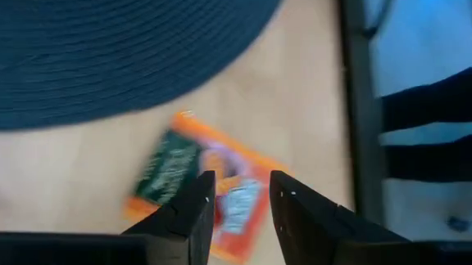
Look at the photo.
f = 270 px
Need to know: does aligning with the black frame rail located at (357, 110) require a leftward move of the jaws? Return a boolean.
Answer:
false
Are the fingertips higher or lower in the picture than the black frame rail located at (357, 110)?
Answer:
lower
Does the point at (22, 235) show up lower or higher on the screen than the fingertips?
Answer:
lower
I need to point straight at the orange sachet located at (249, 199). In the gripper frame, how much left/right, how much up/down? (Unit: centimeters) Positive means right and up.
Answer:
1.2, -3.5
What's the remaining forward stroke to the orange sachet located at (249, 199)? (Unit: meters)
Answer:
0.042
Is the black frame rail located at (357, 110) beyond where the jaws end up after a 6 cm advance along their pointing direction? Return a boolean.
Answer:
true
